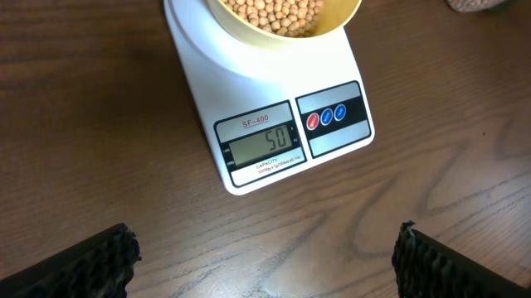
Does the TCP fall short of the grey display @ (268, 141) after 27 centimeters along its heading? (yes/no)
no
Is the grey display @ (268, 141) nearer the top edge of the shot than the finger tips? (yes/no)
Yes.
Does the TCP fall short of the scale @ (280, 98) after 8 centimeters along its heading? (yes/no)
yes
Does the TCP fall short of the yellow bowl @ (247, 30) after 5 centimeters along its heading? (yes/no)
yes
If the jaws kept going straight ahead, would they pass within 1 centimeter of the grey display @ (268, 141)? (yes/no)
no
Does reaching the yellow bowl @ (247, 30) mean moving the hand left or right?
The answer is left.
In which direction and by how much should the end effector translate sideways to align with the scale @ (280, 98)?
Something like 11 millimeters to the right.
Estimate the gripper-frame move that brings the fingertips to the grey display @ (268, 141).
Shift 1 millimeter to the right, 20 millimeters down and 132 millimeters forward.
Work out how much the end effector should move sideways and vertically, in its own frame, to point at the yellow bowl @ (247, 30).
To center the yellow bowl @ (247, 30) on the tool axis, the gripper moves 12 millimeters to the left and 65 millimeters up.
